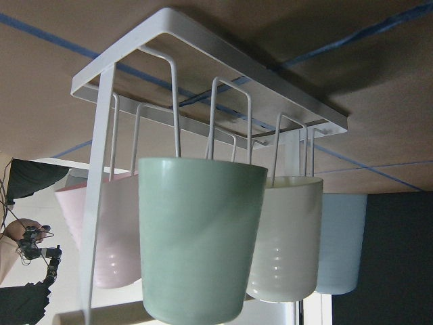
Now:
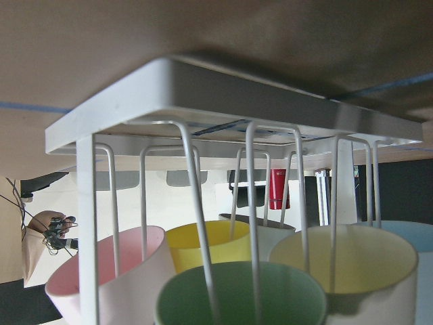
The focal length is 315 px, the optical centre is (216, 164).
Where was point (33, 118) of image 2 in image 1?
[71, 60]
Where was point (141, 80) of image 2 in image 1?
[152, 20]
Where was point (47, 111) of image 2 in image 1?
[83, 53]
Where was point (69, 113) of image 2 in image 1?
[96, 57]
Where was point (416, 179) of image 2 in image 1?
[378, 212]
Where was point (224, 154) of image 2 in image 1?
[200, 131]
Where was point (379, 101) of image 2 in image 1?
[302, 78]
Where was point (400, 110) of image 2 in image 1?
[322, 93]
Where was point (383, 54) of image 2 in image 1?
[285, 24]
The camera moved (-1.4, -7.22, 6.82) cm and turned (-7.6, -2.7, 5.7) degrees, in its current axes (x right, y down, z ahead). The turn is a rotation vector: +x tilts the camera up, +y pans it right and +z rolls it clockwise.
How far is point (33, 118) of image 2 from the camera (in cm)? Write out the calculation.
Match in image 1: (71, 60)
Lens distortion: small
Corrected for the turn = (71, 60) rotated by (7.6, 2.7, -5.7) degrees = (70, 29)
Disparity in y = 29 - 118 = -89 px
Pixels from centre = 29 - 164 = -135 px
Depth = (focal length · move down - pixels from centre · move ahead) / disparity = (315 · (-7.22) - (-135) · 6.82) / (-89) = (-2274.3 - (-920.7)) / (-89) = -1353.6 / (-89) = 15.2 cm
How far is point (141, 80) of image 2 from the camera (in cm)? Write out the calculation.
Match in image 1: (152, 20)
Lens distortion: small
Corrected for the turn = (152, 20) rotated by (7.6, 2.7, -5.7) degrees = (146, -25)
Disparity in y = -25 - 80 = -105 px
Pixels from centre = -25 - 164 = -189 px
Depth = (focal length · move down - pixels from centre · move ahead) / disparity = (315 · (-7.22) - (-189) · 6.82) / (-105) = (-2274.3 - (-1288.98)) / (-105) = -985.32 / (-105) = 9.4 cm
